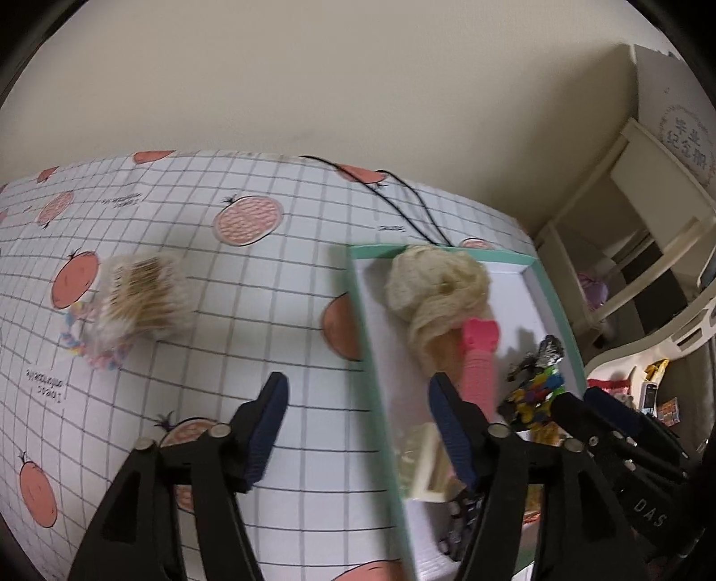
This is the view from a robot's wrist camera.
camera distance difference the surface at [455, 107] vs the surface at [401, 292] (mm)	69
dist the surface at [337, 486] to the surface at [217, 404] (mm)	95
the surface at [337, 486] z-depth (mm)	150
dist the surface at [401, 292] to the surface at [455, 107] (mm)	272
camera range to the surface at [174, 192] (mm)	230
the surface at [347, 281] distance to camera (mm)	219
